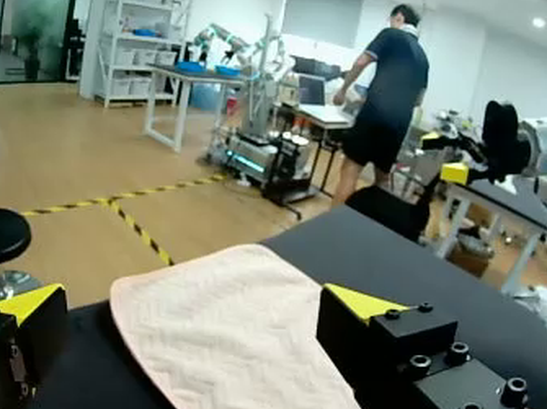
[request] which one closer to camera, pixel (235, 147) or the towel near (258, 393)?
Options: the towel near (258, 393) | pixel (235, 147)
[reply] the towel near (258, 393)
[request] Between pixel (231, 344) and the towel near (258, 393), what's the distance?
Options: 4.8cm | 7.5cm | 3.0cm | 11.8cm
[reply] 7.5cm
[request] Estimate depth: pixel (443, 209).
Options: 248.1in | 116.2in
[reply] 116.2in
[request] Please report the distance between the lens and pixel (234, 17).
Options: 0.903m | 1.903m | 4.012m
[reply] 4.012m
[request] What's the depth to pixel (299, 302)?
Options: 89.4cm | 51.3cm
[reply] 51.3cm
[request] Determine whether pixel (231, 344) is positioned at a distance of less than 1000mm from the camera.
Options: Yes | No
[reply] Yes
